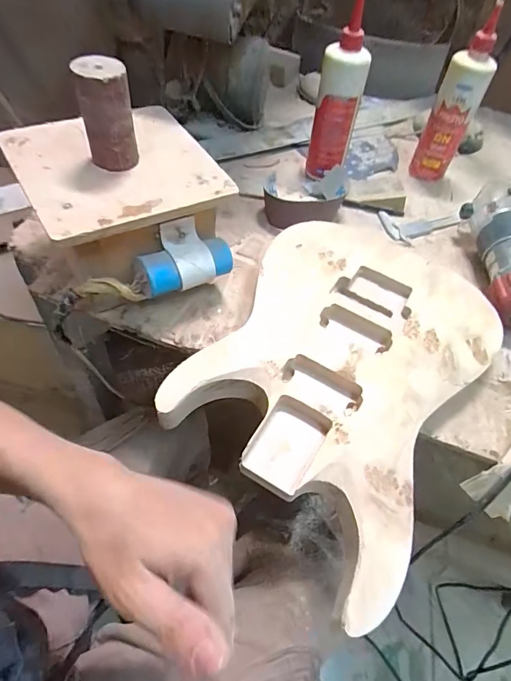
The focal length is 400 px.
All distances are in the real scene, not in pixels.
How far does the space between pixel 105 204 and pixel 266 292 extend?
7.57 inches

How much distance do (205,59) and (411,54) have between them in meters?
0.480

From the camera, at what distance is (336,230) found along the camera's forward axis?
0.565 m

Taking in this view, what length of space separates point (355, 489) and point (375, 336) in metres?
0.187

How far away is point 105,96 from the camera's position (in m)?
0.378

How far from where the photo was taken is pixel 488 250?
561 mm

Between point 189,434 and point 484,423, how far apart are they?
395 millimetres

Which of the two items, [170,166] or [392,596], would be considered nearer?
[392,596]

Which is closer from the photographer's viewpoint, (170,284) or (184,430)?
(170,284)

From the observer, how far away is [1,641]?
30.7 centimetres

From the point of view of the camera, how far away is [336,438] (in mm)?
365

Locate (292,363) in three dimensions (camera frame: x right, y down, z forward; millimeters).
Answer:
(40, 25, 427)

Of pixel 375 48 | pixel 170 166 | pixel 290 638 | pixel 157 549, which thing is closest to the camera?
pixel 157 549

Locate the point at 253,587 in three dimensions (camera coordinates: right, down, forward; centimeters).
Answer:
(-0.2, 25.6, 40.7)

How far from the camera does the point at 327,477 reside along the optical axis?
13.62 inches

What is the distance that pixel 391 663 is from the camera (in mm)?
840

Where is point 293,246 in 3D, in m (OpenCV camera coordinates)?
(0.050, -0.122, 0.534)

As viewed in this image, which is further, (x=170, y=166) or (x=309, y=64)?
(x=309, y=64)

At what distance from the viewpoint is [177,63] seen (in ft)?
2.066

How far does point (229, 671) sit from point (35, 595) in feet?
0.749

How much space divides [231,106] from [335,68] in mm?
197

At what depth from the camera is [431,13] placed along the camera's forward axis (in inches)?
37.46

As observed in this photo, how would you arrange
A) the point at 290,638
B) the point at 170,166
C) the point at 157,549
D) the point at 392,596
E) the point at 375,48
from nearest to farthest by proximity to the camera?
the point at 157,549 < the point at 392,596 < the point at 290,638 < the point at 170,166 < the point at 375,48
